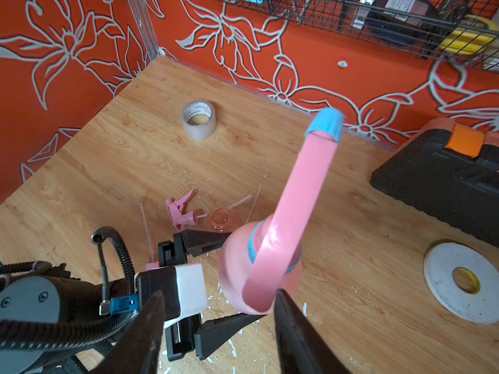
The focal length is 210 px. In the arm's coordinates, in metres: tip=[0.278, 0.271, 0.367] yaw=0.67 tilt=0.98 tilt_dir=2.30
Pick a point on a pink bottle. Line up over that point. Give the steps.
Pink bottle: pixel (228, 275)
Going straight down, the gripper lands at: (235, 307)
Offset right in the image ≈ -0.002 m
Offset up in the image ≈ 0.022 m
Image right, in the arm's axes = (cos(yaw), sin(yaw)) = (cos(0.67), sin(0.67)) = (0.784, 0.621)
Image up, in the arm's axes = (-sin(yaw), cos(yaw)) = (-0.621, 0.784)
Move = offset right × image right + offset up × image up = -0.002 × (0.784, 0.621) + 0.022 × (-0.621, 0.784) = (-0.015, 0.016) m
Target = tip + move = (0.278, 0.271) + (-0.015, 0.016) = (0.263, 0.287) m
Distance to move = √((-0.015)² + 0.016²) = 0.022 m
Lined up before the move (within 0.02 m)? 0.022 ≥ 0.02, so no
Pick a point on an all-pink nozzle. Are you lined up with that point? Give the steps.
All-pink nozzle: pixel (181, 212)
Going straight down, the gripper lands at: (235, 307)
Offset right in the image ≈ -0.119 m
Offset up in the image ≈ 0.176 m
Image right, in the arm's axes = (cos(yaw), sin(yaw)) = (cos(0.67), sin(0.67)) = (0.784, 0.621)
Image up, in the arm's axes = (-sin(yaw), cos(yaw)) = (-0.621, 0.784)
Move = offset right × image right + offset up × image up = -0.119 × (0.784, 0.621) + 0.176 × (-0.621, 0.784) = (-0.203, 0.064) m
Target = tip + move = (0.278, 0.271) + (-0.203, 0.064) = (0.075, 0.335) m
Distance to move = √((-0.203)² + 0.064²) = 0.213 m
Lined up (within 0.02 m)? 0.213 ≥ 0.02, so no
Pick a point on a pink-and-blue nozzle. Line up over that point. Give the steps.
Pink-and-blue nozzle: pixel (300, 200)
Going straight down, the gripper lands at: (235, 307)
Offset right in the image ≈ 0.038 m
Offset up in the image ≈ 0.038 m
Image right, in the arm's axes = (cos(yaw), sin(yaw)) = (cos(0.67), sin(0.67)) = (0.784, 0.621)
Image up, in the arm's axes = (-sin(yaw), cos(yaw)) = (-0.621, 0.784)
Move = offset right × image right + offset up × image up = 0.038 × (0.784, 0.621) + 0.038 × (-0.621, 0.784) = (0.006, 0.053) m
Target = tip + move = (0.278, 0.271) + (0.006, 0.053) = (0.284, 0.324) m
Distance to move = √(0.006² + 0.053²) = 0.053 m
Lined up before the move (within 0.02 m)? 0.053 ≥ 0.02, so no
